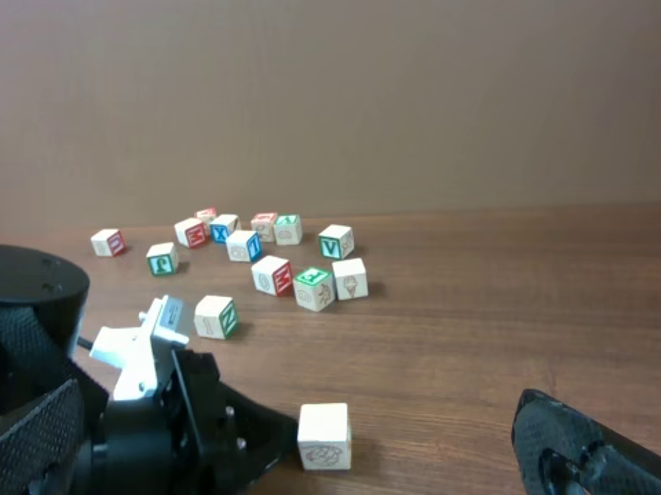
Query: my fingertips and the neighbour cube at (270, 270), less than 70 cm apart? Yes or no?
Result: yes
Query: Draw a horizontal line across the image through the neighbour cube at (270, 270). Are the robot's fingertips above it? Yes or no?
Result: no
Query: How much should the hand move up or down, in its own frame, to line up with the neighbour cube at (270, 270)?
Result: down by 14.6 cm
